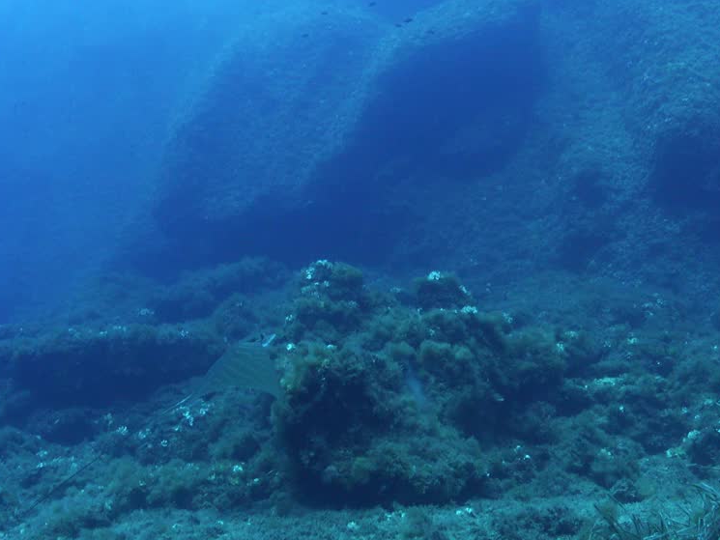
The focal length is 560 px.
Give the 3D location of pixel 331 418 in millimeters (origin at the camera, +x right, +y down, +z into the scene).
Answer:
(-394, 2034, 7696)

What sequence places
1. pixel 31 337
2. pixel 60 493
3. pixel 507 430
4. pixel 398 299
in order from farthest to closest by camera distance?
pixel 31 337, pixel 398 299, pixel 60 493, pixel 507 430

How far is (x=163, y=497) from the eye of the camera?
344 inches

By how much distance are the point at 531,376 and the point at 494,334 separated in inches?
38.1

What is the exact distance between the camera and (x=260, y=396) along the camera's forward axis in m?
9.63

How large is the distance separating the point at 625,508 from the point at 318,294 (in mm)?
6578

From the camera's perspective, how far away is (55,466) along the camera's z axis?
12484mm

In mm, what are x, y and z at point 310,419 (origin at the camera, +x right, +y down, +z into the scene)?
(-679, 2029, 7618)

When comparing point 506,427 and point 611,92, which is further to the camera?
point 611,92

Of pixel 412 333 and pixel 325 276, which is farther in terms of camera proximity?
pixel 325 276

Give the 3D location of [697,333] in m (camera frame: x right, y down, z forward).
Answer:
(7.89, 1.49, 13.33)

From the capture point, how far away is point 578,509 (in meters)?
7.11

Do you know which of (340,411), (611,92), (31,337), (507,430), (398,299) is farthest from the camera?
(611,92)

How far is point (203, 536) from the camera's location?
7.18 meters

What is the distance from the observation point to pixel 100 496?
31.5ft

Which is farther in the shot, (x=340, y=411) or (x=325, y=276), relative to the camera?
(x=325, y=276)

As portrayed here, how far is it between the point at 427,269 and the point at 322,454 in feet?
44.4

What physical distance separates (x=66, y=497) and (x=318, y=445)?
21.1ft

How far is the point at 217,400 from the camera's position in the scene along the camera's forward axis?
36.5 ft

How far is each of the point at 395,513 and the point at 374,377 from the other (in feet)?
6.34

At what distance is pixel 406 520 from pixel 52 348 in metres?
12.6

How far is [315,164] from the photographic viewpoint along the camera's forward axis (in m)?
23.4

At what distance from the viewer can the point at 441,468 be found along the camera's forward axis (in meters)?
7.38
